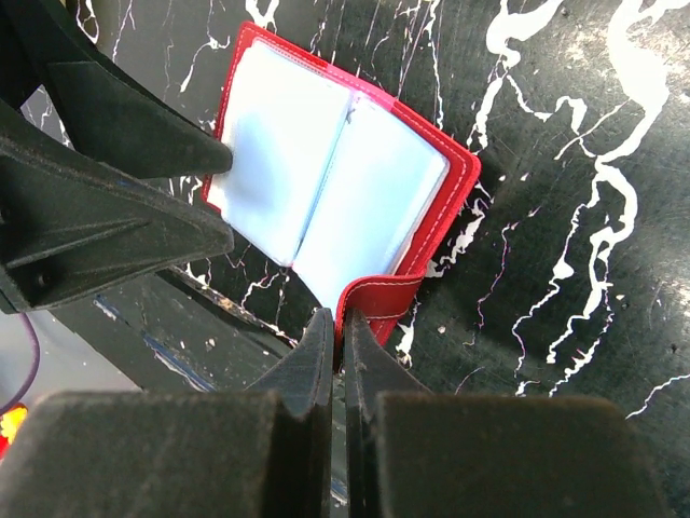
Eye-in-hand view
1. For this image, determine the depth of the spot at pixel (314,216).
203 millimetres.
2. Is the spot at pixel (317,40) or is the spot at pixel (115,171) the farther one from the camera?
The spot at pixel (317,40).
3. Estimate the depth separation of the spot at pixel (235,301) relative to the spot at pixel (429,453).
243 millimetres.
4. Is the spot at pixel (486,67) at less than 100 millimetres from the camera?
No.
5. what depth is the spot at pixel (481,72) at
163 millimetres.
